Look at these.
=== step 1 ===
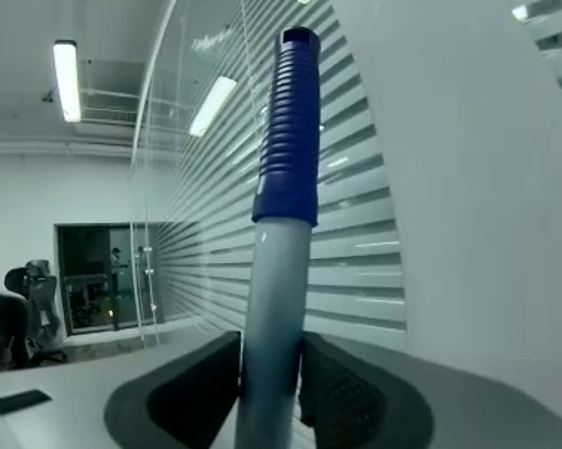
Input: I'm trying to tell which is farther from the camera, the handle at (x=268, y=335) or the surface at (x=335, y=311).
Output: the surface at (x=335, y=311)
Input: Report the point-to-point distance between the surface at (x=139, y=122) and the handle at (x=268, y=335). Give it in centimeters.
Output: around 260.0 centimetres
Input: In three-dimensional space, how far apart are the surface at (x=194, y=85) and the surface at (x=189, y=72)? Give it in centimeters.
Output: around 10.6 centimetres
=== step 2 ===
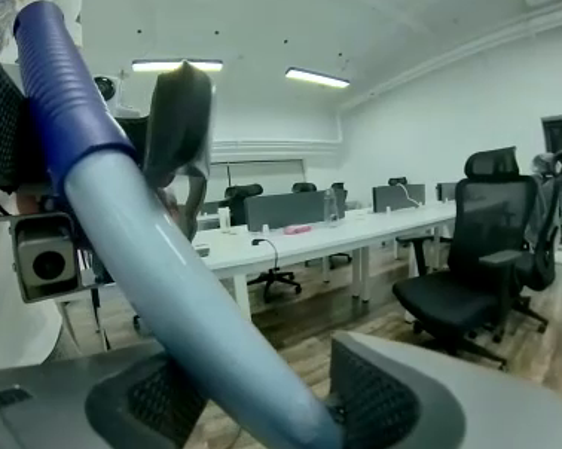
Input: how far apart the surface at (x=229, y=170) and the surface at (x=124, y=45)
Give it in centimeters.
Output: around 295.2 centimetres
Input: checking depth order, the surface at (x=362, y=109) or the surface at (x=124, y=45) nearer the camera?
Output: the surface at (x=124, y=45)
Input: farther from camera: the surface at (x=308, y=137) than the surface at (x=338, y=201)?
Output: yep
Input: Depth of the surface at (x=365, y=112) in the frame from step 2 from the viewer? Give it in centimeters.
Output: around 433.1 centimetres
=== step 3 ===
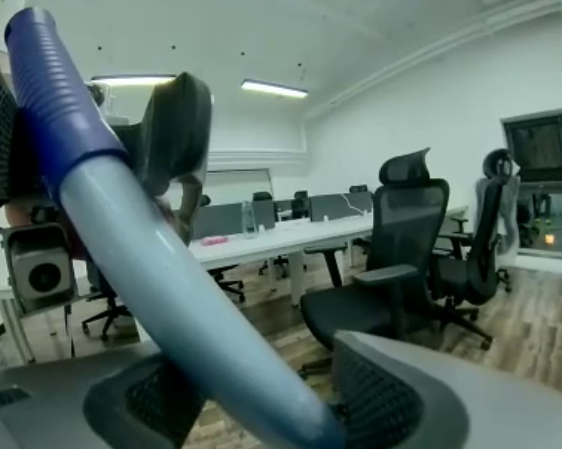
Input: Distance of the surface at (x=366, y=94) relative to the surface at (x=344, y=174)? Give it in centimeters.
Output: around 159.2 centimetres
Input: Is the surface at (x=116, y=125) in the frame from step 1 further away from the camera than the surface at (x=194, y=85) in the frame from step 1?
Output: yep
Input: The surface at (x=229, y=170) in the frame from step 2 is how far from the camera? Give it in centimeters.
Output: around 459.0 centimetres
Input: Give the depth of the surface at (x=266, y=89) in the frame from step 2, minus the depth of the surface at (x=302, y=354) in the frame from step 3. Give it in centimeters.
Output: 273.8 centimetres
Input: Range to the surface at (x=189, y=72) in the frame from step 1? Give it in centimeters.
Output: around 54.6 centimetres
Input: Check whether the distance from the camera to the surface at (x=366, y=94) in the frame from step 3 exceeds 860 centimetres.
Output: nope
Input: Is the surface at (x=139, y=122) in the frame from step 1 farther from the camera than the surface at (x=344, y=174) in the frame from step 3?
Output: nope
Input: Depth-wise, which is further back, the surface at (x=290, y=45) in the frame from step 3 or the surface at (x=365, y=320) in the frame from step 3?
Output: the surface at (x=290, y=45) in the frame from step 3
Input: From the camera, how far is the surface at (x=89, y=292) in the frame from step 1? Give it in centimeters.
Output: around 287.7 centimetres
